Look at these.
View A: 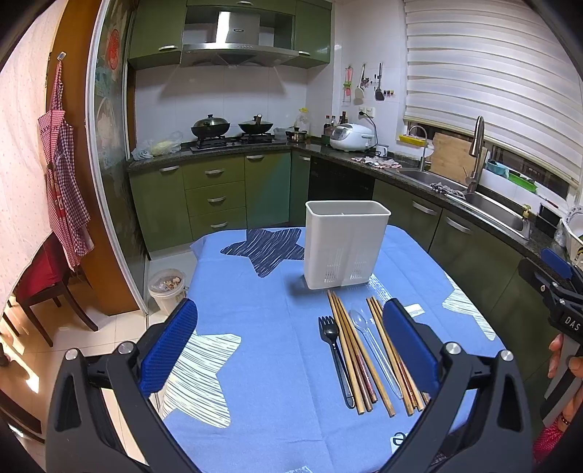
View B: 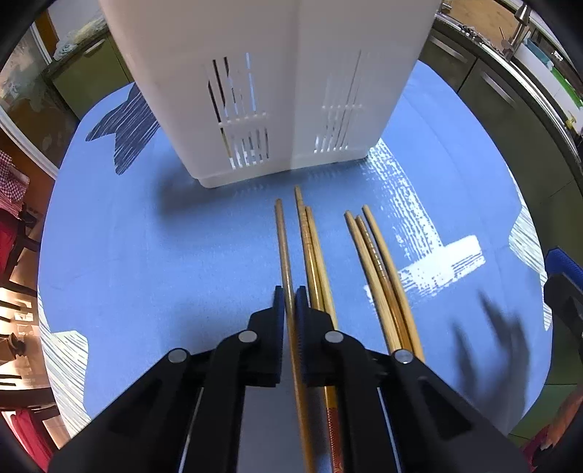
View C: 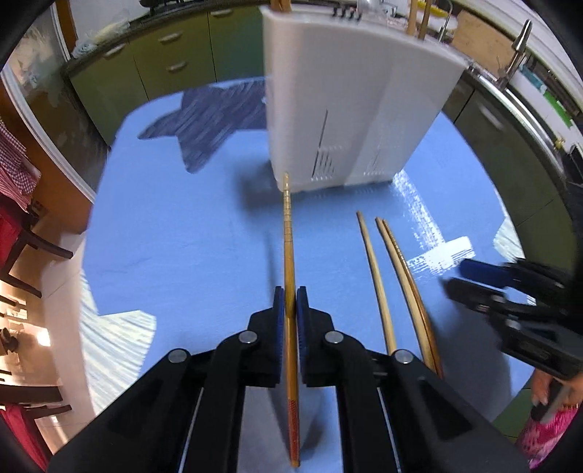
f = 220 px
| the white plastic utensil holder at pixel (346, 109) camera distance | 5 inches |
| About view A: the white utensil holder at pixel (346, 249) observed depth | 15 inches |
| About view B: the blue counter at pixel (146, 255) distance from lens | 5 inches |
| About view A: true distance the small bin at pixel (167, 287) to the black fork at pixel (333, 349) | 46 inches |
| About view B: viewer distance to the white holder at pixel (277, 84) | 3 inches |
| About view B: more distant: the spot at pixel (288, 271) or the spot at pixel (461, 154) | The spot at pixel (461, 154) |
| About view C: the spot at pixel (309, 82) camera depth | 4 inches |
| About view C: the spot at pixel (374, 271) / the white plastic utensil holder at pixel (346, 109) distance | 5 inches |
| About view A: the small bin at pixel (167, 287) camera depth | 46 inches |
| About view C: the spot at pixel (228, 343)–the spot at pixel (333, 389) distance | 5 inches |
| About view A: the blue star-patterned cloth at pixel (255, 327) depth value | 13 inches |
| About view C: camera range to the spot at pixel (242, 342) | 3 inches |
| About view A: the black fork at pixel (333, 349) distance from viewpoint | 12 inches |
